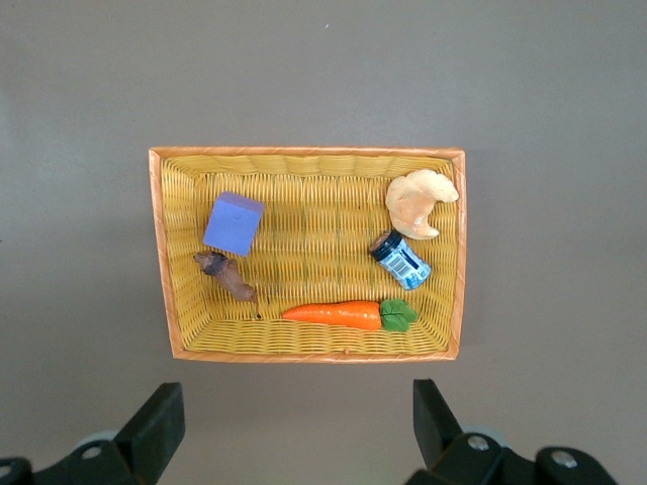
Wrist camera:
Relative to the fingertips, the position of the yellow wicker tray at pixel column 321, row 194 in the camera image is higher.
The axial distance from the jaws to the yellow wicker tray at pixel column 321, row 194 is 40cm.
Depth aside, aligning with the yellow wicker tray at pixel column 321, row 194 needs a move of 1cm to the right and 8cm up.
